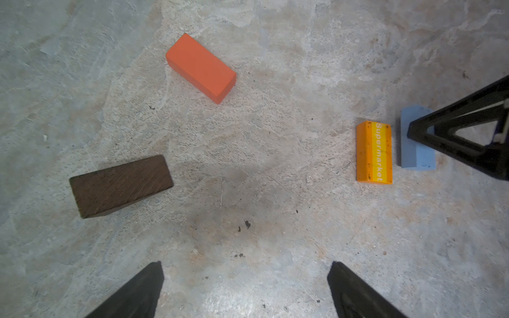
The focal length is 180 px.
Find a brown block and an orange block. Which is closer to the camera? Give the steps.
Brown block: pixel (120, 185), depth ≈ 14.2 cm
Orange block: pixel (200, 67), depth ≈ 16.4 cm
Depths: 14.2 < 16.4
Answer: brown block
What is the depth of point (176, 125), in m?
0.169
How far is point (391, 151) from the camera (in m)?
0.196
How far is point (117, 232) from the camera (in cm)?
15.1
